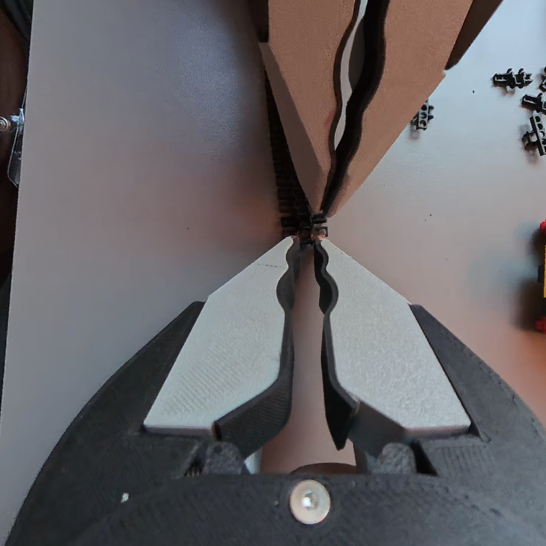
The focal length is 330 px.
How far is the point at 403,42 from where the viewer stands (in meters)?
0.094

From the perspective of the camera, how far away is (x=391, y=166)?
160 millimetres

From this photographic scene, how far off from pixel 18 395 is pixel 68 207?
0.263 ft

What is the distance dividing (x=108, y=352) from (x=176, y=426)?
9.8cm

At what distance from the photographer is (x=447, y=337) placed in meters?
0.081

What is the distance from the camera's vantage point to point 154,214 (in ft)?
0.512

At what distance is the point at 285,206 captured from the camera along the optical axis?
156mm

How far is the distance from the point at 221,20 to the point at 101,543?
196 millimetres

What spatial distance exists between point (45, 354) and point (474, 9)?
7.70 inches

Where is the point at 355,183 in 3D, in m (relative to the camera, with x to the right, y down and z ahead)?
(0.033, -0.035, 0.126)

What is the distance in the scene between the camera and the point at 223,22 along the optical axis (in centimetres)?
16.4

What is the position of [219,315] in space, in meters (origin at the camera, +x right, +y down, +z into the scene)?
(-0.014, 0.011, 0.093)

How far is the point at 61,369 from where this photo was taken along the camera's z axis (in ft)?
0.491

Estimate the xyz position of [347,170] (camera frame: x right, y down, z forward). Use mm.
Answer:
(27, -37, 119)

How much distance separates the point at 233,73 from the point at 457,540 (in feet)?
0.600

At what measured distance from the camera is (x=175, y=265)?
154 millimetres

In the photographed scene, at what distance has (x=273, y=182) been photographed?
6.22 inches

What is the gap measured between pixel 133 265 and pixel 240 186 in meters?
0.059
